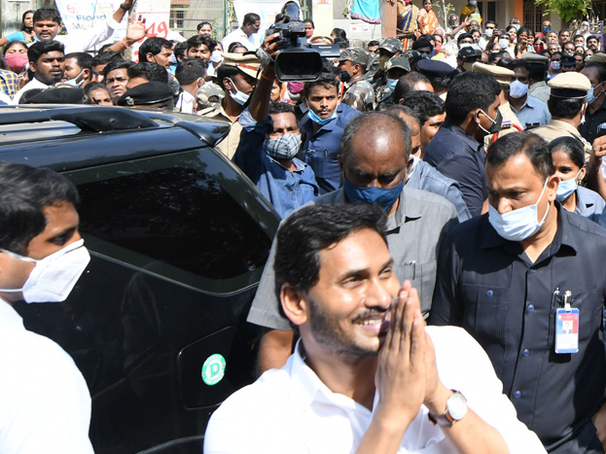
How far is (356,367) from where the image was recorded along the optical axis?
6.42 feet

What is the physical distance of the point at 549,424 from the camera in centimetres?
297

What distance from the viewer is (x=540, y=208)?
2.95 metres

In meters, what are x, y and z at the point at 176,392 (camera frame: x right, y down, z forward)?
(-0.38, 0.50, 2.82)

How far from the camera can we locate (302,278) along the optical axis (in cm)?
203

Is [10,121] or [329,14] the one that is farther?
[329,14]

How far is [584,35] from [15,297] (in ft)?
57.4

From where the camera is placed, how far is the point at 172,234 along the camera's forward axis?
2916 mm

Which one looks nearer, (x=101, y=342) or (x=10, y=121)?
(x=101, y=342)

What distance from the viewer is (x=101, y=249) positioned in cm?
271

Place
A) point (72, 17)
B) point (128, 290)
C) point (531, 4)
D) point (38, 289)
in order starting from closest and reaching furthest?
1. point (38, 289)
2. point (128, 290)
3. point (72, 17)
4. point (531, 4)

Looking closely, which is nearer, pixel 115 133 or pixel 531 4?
pixel 115 133

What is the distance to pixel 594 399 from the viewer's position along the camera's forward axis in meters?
3.10

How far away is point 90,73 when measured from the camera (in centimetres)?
766

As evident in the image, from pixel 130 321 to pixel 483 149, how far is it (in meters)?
3.30

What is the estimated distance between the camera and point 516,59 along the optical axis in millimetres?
8174

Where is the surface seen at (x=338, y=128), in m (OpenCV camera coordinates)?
(0.22, -0.61, 5.54)

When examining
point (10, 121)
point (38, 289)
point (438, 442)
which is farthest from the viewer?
point (10, 121)

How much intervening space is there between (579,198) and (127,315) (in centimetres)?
277

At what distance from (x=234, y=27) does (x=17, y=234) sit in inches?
514

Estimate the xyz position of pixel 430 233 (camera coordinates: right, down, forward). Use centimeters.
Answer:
(48, 3, 331)

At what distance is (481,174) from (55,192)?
300 cm

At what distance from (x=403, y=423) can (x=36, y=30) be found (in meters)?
8.38
